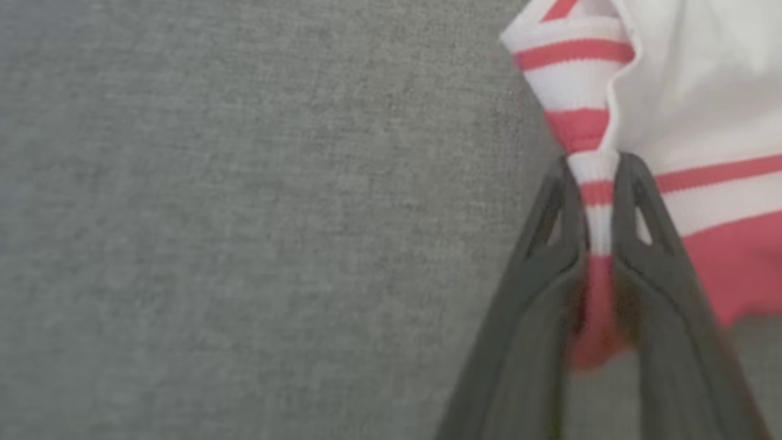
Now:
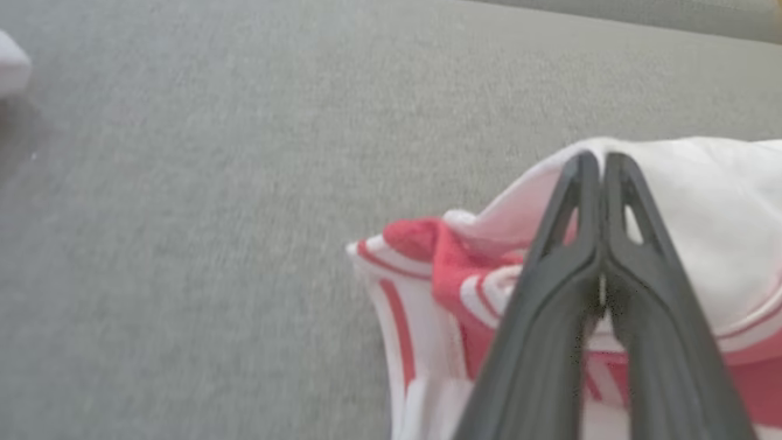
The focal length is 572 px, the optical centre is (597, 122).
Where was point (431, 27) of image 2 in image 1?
out of view
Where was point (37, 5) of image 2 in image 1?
out of view
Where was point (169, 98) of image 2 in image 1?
out of view
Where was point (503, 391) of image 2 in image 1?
on the gripper
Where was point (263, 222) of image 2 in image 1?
out of view
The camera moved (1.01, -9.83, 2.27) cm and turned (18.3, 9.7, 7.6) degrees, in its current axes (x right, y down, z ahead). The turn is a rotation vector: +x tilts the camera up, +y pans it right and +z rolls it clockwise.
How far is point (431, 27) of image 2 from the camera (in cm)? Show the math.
Match in image 1: out of view, so can't triangulate
Depth by eye ≈ 33.9 cm
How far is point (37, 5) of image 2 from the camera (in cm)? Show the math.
Match in image 1: out of view, so can't triangulate
Depth by eye ≈ 25.9 cm
